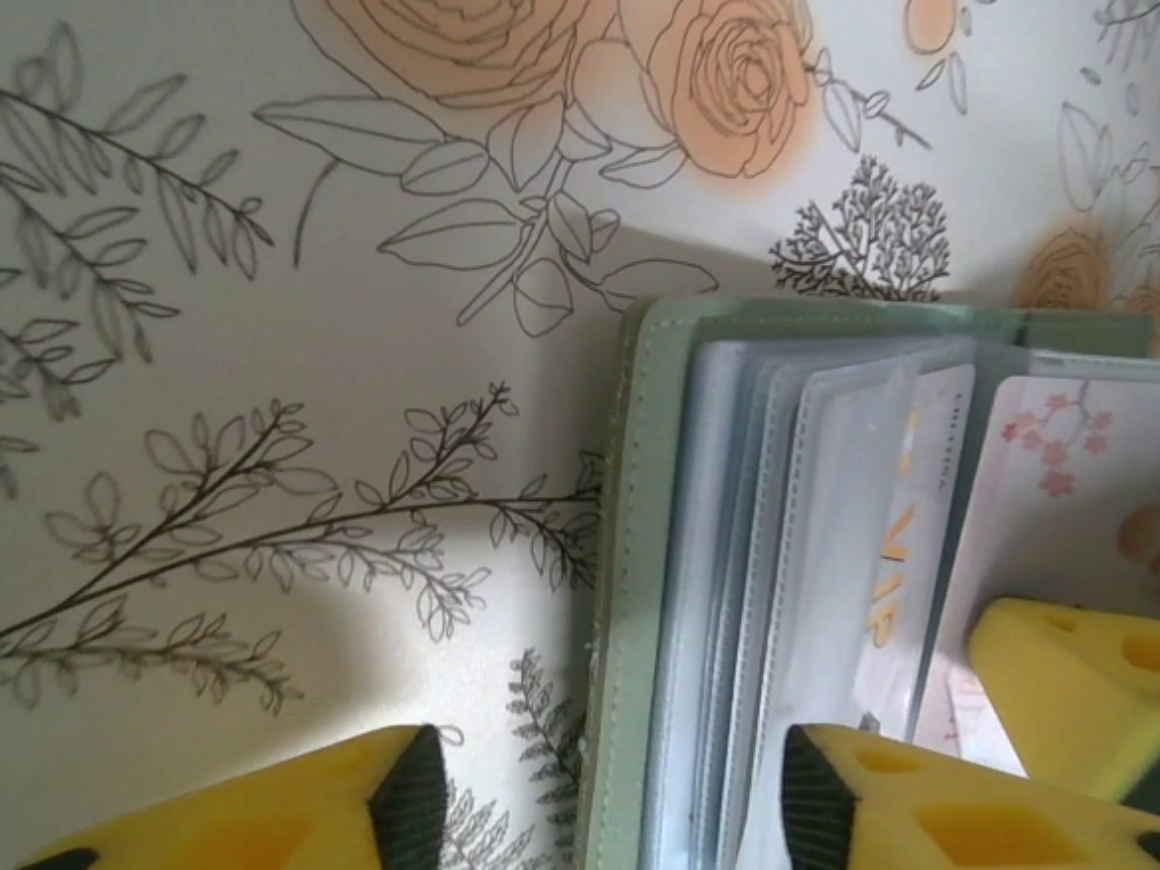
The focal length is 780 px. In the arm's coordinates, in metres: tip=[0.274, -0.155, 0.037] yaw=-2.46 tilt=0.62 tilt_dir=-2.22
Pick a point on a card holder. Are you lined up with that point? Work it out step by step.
Card holder: pixel (619, 654)
Spot straight below the gripper: (515, 668)
Gap right in the image ≈ 0.013 m
Gap up in the image ≈ 0.001 m
Image right, in the arm's axes = (cos(yaw), sin(yaw)) = (cos(-2.46), sin(-2.46)) = (-0.777, -0.630)
Image up, in the arm's axes = (-sin(yaw), cos(yaw)) = (0.630, -0.777)
Move = gap right × image right + gap up × image up = 0.013 × (-0.777, -0.630) + 0.001 × (0.630, -0.777) = (-0.009, -0.009) m
Target = tip + move = (0.274, -0.155) + (-0.009, -0.009) = (0.265, -0.164) m
Length of the move = √((-0.009)² + (-0.009)²) = 0.013 m
Lined up (within 0.02 m)? 0.013 < 0.02, so yes
